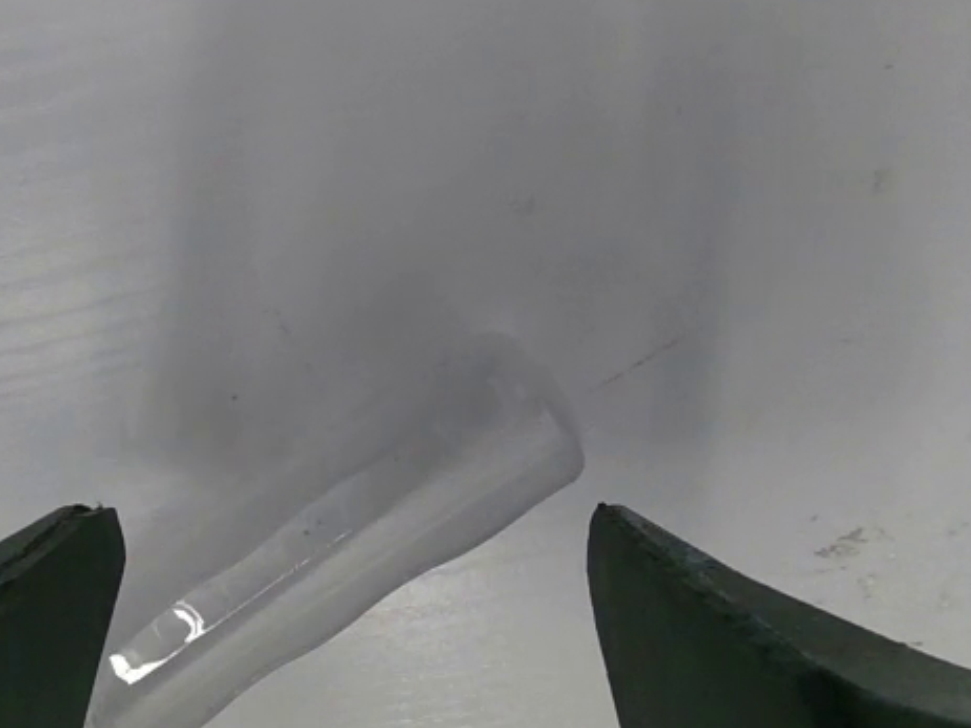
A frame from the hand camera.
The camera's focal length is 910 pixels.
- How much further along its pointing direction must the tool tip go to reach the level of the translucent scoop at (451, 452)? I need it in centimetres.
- Around 2.1cm to go.
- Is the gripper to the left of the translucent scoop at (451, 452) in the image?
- Yep.
